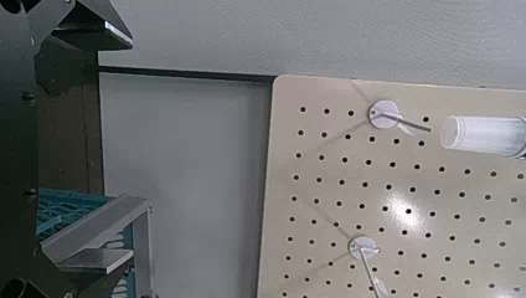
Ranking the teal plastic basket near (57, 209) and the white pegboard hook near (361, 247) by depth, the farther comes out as the white pegboard hook.
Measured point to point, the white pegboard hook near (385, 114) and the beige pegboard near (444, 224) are 15.9 cm apart.
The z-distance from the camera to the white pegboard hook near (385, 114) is 31.8 cm.
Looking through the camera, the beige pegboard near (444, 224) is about 33.5 cm away.
